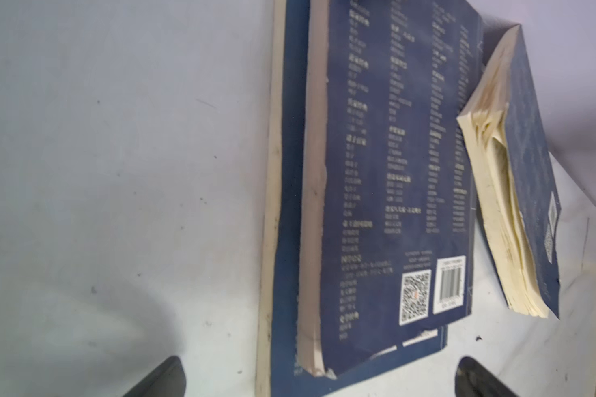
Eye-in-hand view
### Would the barcode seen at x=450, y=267 sit on the left once the photo is rotated through 180 degrees?
Yes.

### To keep clear of the barcode, should the operator jog the gripper to the left or right, as seen in the camera image?
Left.

### Would the NumPy slice img[:, :img.shape[1] // 2] include the thicker navy book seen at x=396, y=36?
No.

